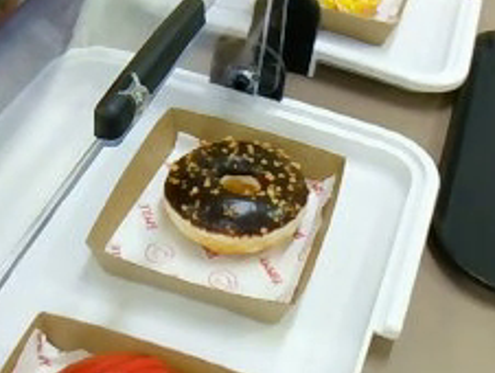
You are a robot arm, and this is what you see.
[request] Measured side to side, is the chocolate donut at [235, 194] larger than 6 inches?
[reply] No.
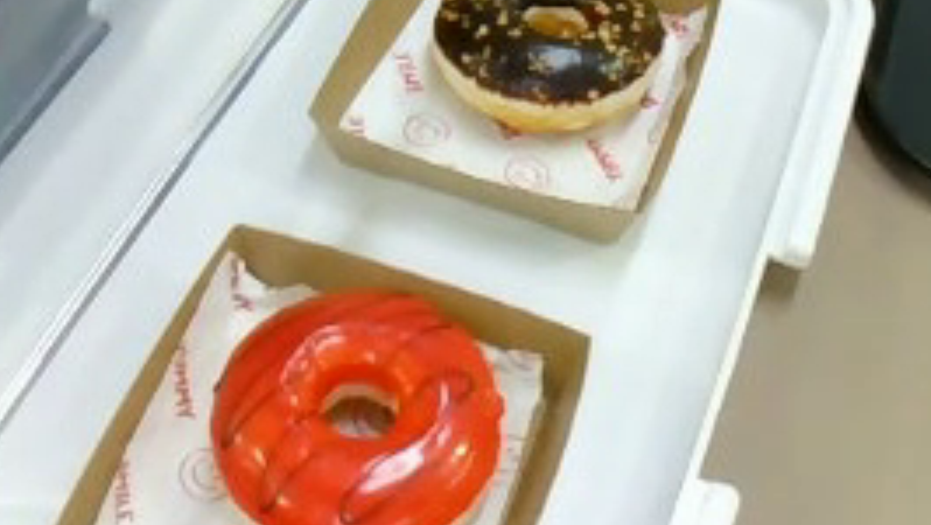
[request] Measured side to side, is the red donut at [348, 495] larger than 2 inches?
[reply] Yes.
